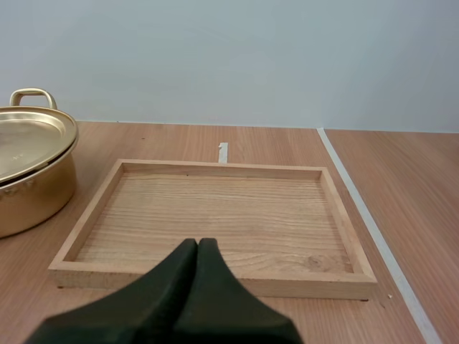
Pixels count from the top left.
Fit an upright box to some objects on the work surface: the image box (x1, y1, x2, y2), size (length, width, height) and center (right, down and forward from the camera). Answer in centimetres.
1. wooden tray: [49, 160, 376, 300], [25.4, 15.9, 2.3], [-1.3, 4.7, 28.2] cm

